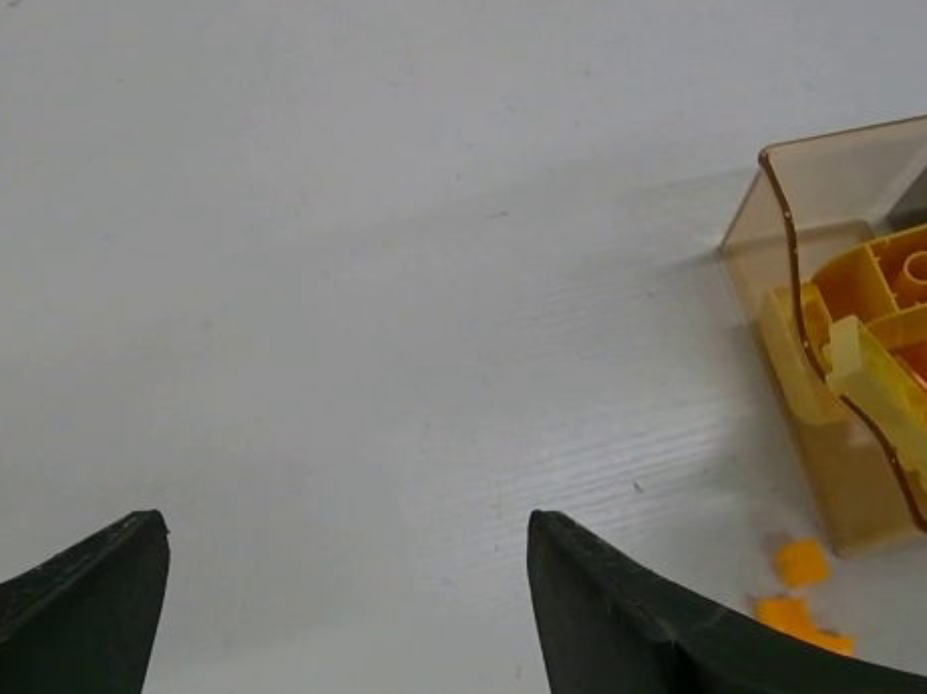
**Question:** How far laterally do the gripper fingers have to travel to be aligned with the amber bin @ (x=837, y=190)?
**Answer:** Right: 21.0 centimeters

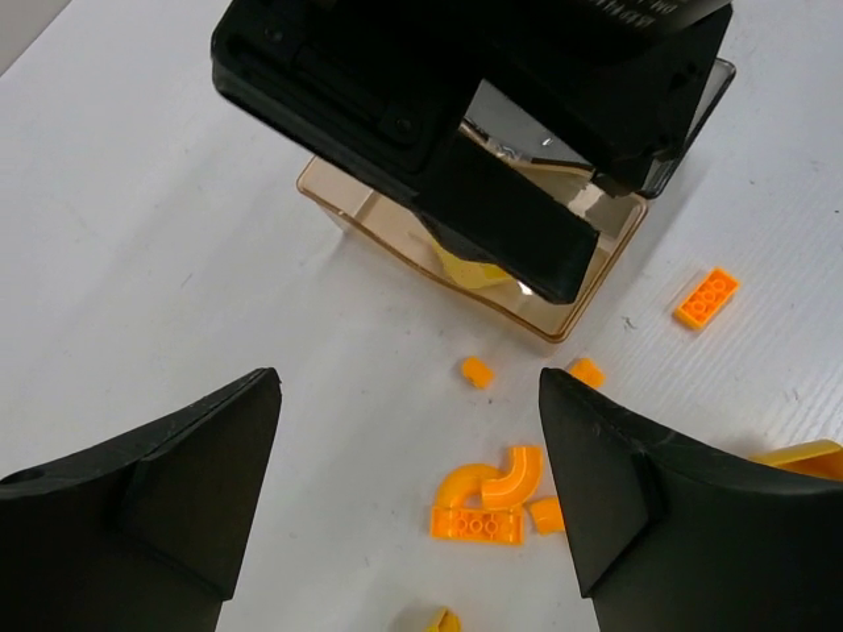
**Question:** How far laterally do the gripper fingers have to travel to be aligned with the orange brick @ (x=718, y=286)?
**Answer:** Right: 16.2 centimeters

